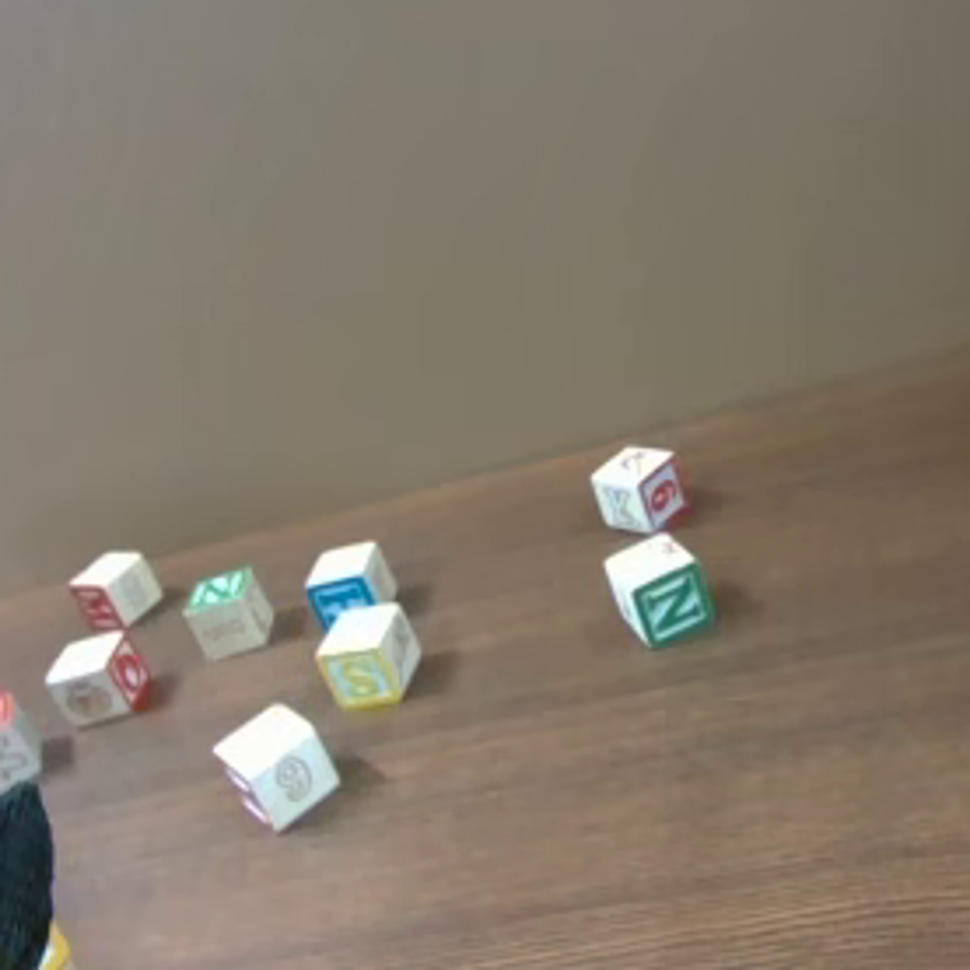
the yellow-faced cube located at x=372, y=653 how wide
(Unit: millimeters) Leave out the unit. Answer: 40
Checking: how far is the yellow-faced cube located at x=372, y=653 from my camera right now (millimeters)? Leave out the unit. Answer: 464
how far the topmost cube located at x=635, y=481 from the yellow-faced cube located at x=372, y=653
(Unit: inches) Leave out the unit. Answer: 5.7
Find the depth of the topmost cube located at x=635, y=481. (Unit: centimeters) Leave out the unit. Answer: 53.0
